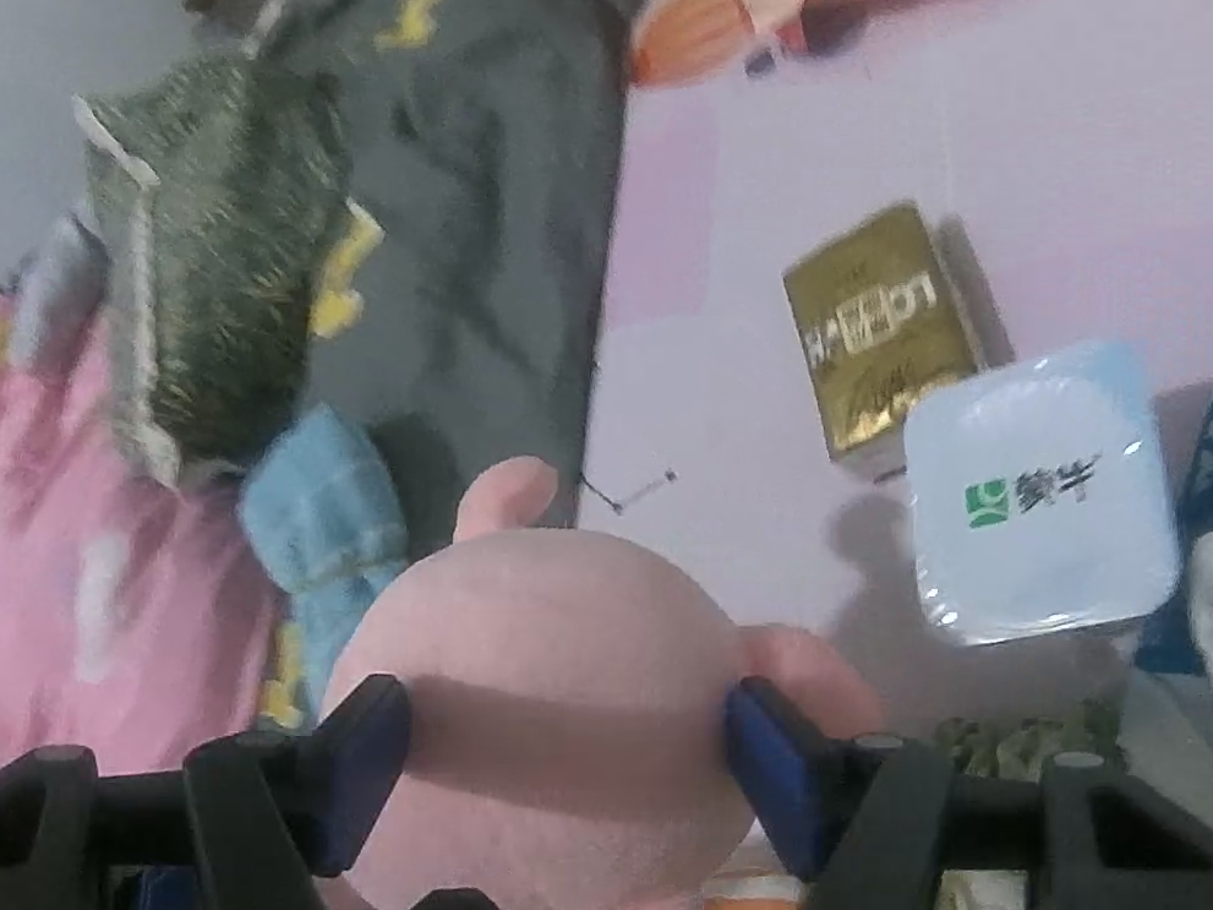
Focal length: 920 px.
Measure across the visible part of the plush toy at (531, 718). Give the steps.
True size ≈ 7.0 cm
Edge pixels: (384, 596), (717, 872)
Size in the image = √((717 − 384)² + (872 − 596)²) = 433 px
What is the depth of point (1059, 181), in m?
0.255
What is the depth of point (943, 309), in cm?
25.3
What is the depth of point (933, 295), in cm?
25.6
